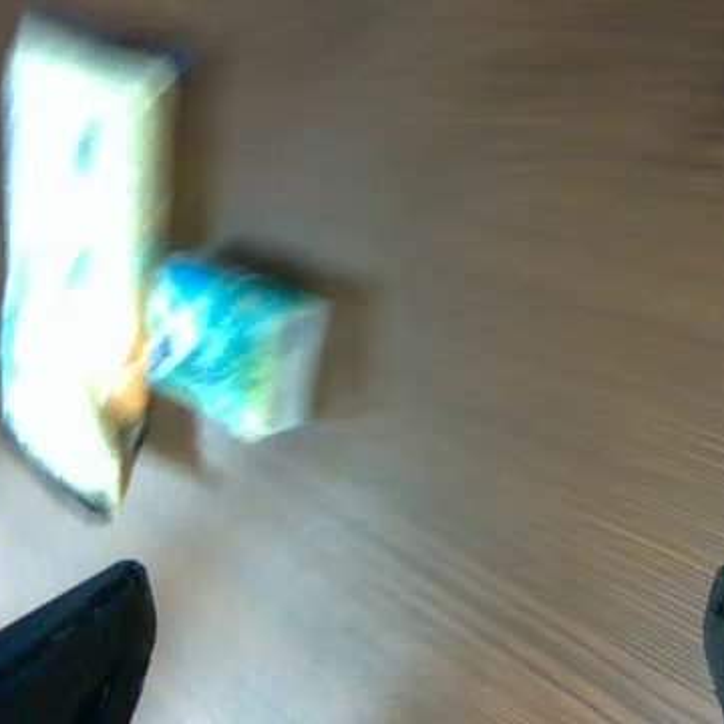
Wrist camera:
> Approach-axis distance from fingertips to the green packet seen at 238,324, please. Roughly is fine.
around 6 inches
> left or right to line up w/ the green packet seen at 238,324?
left
